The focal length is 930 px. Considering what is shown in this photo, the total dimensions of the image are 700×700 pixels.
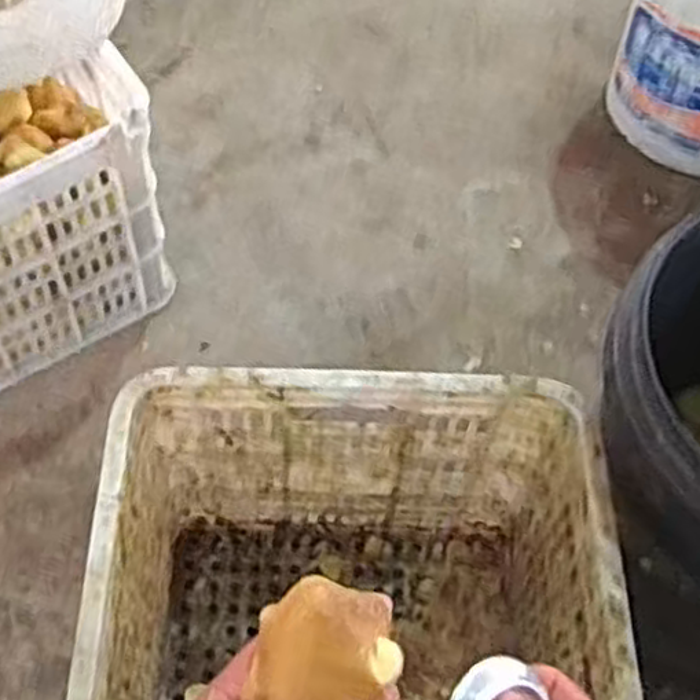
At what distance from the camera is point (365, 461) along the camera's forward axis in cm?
79.0

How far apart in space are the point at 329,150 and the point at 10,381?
495 mm

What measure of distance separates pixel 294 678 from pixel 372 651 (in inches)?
1.19

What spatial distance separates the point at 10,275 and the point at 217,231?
305mm

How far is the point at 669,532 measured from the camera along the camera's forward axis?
0.697 m

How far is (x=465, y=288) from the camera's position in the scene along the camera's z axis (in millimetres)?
1094

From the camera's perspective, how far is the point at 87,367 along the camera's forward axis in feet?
3.354

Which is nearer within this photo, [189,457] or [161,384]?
[161,384]

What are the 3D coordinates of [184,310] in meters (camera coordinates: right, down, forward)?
(-0.190, -0.045, 1.060)

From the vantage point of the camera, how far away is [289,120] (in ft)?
4.036

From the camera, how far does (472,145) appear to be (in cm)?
121.7

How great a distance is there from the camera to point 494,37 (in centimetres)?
131.5

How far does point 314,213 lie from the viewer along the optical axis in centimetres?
114.9

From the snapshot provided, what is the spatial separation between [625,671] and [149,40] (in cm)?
104.7

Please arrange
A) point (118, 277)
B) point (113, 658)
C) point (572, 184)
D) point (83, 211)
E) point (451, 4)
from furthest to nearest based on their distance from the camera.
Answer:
point (451, 4), point (572, 184), point (118, 277), point (83, 211), point (113, 658)

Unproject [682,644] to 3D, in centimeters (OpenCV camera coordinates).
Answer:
(30.1, 26.8, 86.4)

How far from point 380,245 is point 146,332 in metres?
0.295

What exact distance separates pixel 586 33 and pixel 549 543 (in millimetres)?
834

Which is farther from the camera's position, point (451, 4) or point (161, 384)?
point (451, 4)

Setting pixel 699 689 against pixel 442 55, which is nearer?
pixel 699 689

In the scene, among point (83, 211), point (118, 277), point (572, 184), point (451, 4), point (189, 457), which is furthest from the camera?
point (451, 4)

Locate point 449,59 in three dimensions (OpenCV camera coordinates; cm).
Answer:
(12.9, -38.6, 128.9)

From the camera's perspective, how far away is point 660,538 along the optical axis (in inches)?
27.52
